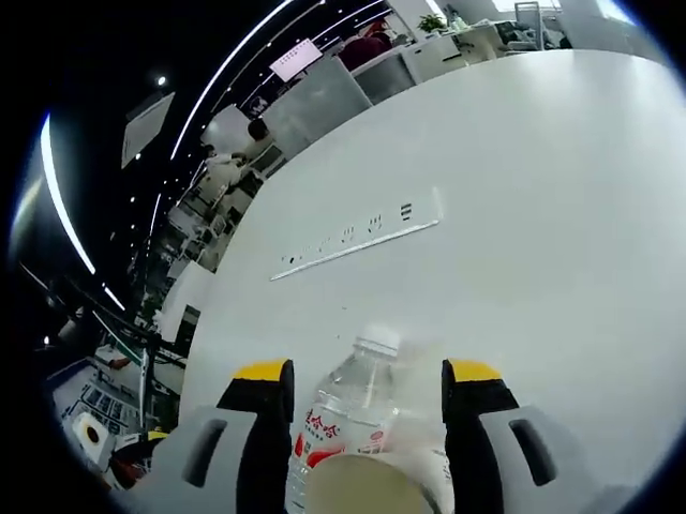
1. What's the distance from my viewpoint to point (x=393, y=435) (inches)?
5.5 in
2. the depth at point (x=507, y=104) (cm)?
26.4 cm
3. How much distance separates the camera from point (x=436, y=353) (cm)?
16.3 cm
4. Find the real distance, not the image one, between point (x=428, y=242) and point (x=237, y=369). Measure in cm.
35.9 cm
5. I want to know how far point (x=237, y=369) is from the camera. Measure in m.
0.311 m
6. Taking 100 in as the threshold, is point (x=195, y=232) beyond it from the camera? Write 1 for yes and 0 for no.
1
